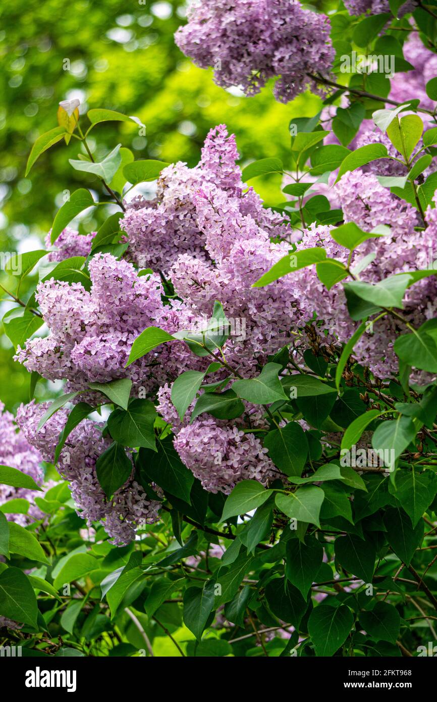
Tell me whether the purple lilac blossom at pixel [84, 472] is closer to the camera than the green leaf at pixel [291, 264]. (Y/N)
N.
Distance of the lilac flower cluster at pixel [105, 328] from the lens?
~917 mm.
What is the distance between the camera and point [200, 42]?
~1218 mm.
From the camera, how far is point [322, 339]?
~908 mm.
please estimate depth for point [105, 274]
~905 mm.
Has point [187, 41] got more than 500 mm of space between it and the camera? (Y/N)
Y.
Report the point-to-point distance between the purple lilac blossom at pixel [84, 472] and the green leaf at pixel [291, 264].
~301 mm.
